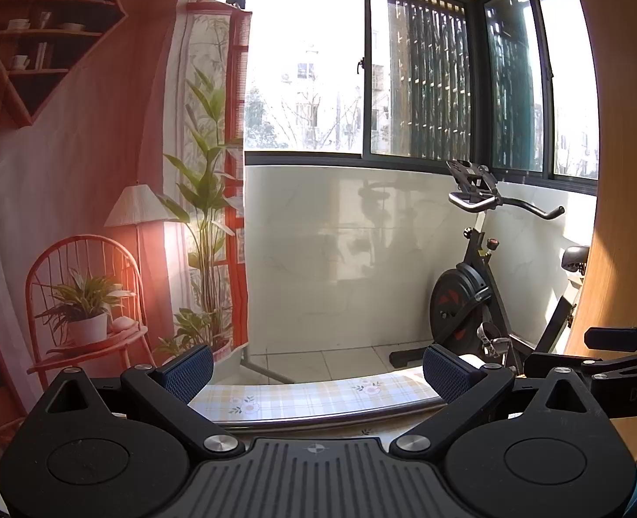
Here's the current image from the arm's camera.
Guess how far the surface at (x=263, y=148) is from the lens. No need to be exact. I'd estimate 161 cm.
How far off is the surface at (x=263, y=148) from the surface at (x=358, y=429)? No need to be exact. About 143 cm, straight-line.
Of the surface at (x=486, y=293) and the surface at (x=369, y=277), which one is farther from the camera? The surface at (x=369, y=277), it's more distant.
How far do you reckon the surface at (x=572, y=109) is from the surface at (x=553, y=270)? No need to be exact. roughly 77 cm
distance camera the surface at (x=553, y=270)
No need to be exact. It's 117 cm away.
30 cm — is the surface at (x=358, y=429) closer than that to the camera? no
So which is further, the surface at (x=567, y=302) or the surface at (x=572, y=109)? The surface at (x=572, y=109), I'd say.
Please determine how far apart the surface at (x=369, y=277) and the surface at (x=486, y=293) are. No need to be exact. 65 cm or so.
